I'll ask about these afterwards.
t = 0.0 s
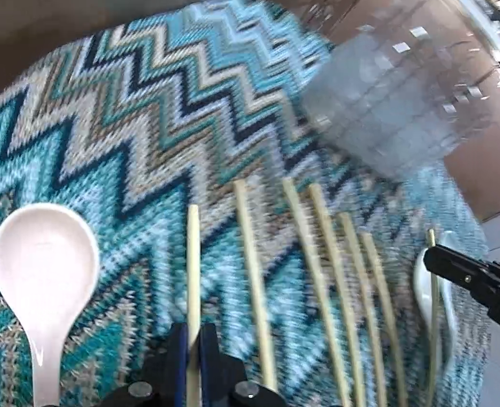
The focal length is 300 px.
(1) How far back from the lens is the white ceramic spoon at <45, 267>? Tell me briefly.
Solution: Somewhere near 98 mm.
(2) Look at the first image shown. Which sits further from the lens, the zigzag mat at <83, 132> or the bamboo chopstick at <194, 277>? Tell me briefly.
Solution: The zigzag mat is the farther one.
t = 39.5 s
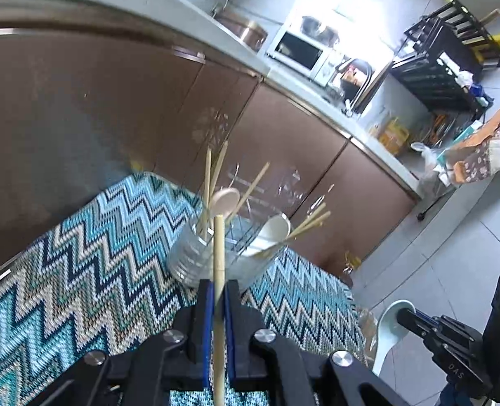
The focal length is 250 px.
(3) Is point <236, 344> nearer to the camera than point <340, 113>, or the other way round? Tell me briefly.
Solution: That would be point <236, 344>.
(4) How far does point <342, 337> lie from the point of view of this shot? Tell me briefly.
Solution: The depth is 433 mm.
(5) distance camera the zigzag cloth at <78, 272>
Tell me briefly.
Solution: Maybe 257 mm.
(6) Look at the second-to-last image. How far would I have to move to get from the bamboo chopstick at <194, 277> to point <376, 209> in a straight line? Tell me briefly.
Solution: 189 mm
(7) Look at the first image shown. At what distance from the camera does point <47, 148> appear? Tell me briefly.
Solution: About 134 mm.
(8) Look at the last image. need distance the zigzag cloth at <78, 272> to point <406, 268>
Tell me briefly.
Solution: 1186 mm or so.
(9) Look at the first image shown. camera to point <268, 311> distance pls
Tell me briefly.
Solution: 155 mm.
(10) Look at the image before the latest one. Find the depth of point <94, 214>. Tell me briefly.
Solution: It's about 132 mm away.
